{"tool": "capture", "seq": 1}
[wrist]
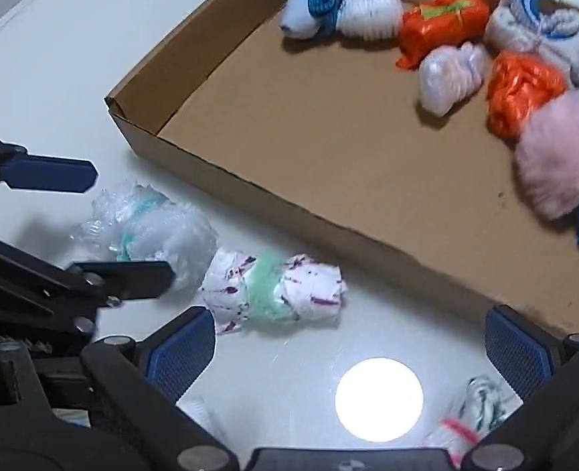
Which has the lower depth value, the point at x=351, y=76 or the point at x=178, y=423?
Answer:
the point at x=178, y=423
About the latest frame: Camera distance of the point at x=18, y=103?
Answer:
32.8 centimeters
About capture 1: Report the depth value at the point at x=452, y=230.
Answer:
23.1 centimeters
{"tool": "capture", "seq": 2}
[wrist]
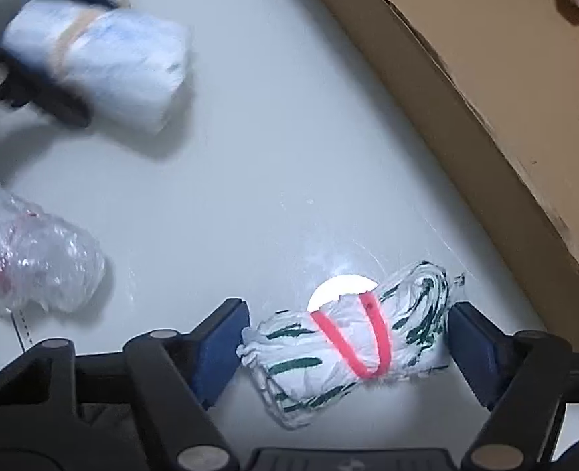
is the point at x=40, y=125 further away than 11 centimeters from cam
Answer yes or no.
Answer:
yes
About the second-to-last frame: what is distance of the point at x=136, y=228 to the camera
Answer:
21.5 centimeters
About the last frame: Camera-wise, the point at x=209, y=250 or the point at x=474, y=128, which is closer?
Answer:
the point at x=474, y=128
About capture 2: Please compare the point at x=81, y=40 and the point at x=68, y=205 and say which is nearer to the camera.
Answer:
the point at x=81, y=40
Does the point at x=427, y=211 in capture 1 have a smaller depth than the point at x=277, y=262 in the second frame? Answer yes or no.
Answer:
no
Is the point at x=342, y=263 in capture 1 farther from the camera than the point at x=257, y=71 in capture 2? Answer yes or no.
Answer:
yes
